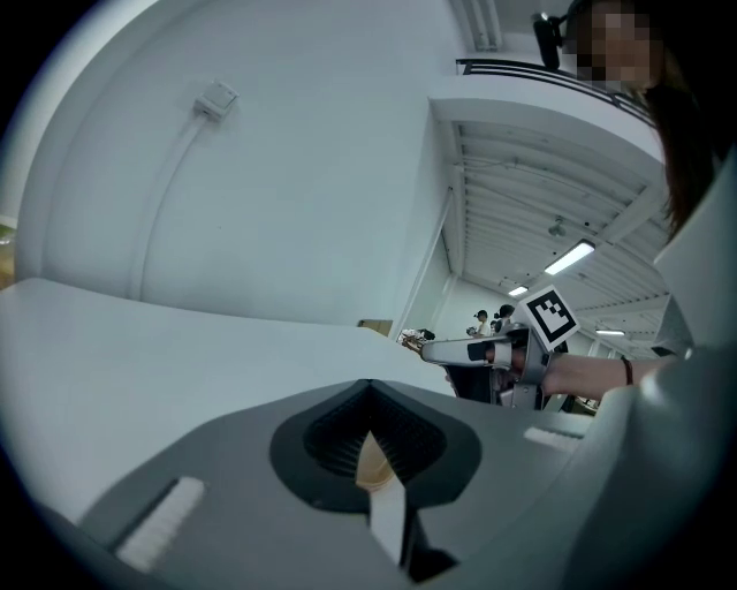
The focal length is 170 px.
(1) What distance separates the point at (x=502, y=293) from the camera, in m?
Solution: 3.800 m
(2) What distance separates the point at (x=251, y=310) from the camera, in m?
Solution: 0.515 m
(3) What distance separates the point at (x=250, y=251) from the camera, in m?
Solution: 0.457 m
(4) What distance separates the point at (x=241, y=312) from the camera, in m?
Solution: 0.486 m
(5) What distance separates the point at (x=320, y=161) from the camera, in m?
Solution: 0.520 m
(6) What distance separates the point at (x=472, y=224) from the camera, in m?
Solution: 2.678 m
